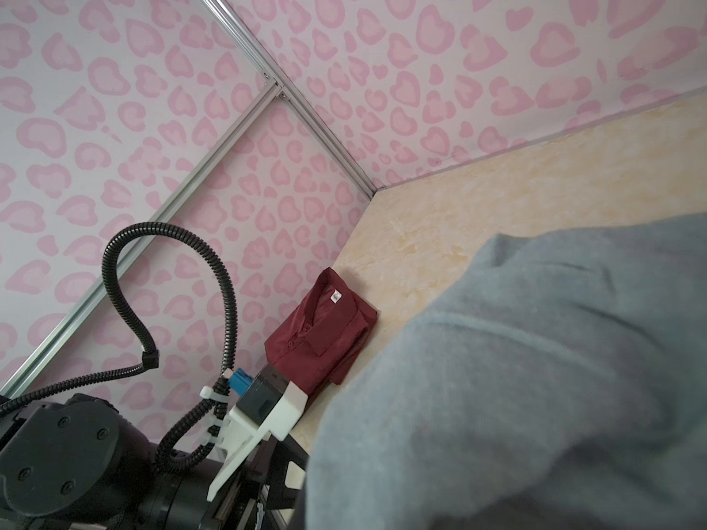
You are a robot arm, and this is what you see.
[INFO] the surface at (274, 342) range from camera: 72.3 cm
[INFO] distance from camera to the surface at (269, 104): 79.1 cm
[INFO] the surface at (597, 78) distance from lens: 47.1 cm
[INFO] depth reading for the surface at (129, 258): 59.2 cm
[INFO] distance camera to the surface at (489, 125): 61.2 cm
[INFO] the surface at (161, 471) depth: 21.3 cm
